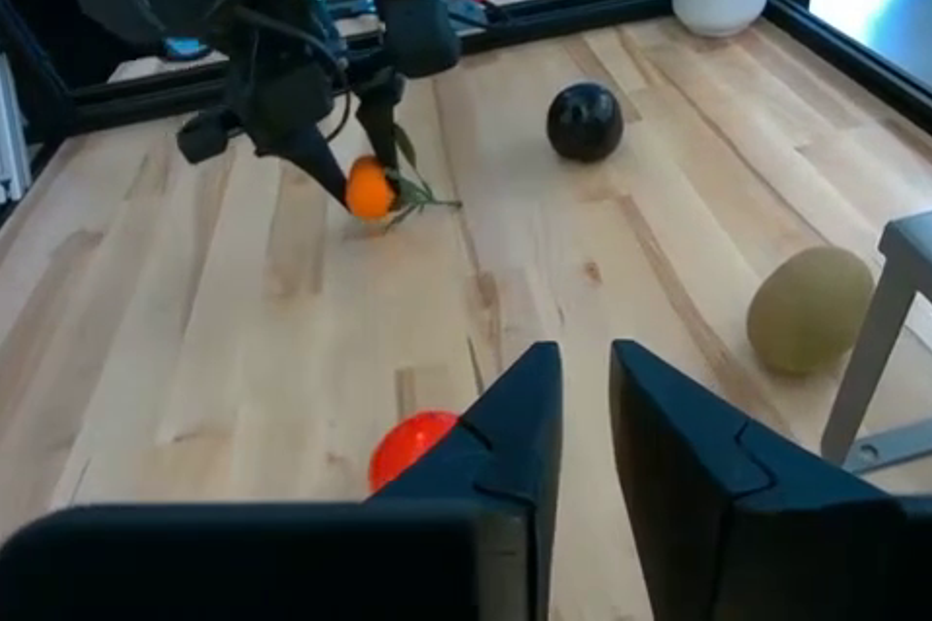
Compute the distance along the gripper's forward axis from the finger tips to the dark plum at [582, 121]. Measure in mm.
Roughly 375 mm
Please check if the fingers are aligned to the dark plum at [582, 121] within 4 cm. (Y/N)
Y
